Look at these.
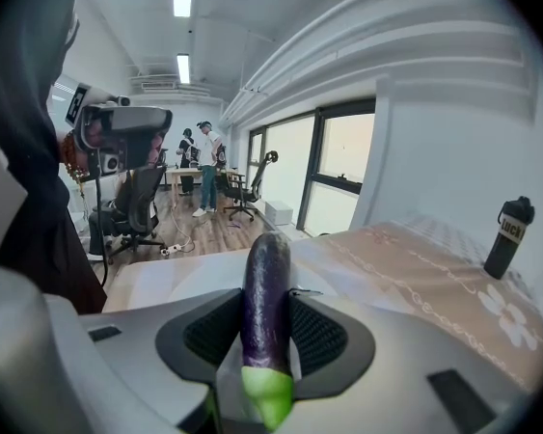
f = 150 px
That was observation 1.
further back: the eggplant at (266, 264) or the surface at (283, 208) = surface at (283, 208)
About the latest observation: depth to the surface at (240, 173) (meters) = 4.09
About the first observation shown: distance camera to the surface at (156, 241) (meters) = 1.56
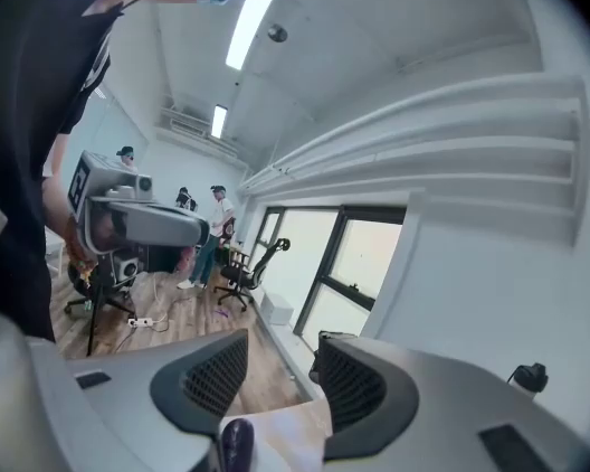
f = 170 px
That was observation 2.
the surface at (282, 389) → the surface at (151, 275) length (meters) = 2.37
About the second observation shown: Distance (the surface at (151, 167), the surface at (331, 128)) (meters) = 4.33
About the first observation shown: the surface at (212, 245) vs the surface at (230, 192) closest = surface at (212, 245)
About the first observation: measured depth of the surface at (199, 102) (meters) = 3.35
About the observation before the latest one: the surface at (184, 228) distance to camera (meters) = 2.00
